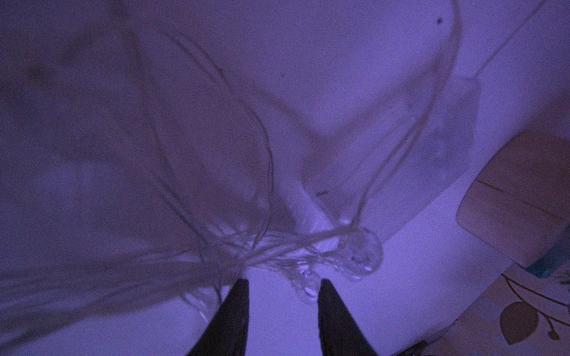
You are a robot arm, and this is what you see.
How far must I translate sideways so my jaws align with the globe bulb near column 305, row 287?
0.014 metres right
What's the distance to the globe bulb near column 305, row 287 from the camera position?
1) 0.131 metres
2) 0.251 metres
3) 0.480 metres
1) 0.131 metres
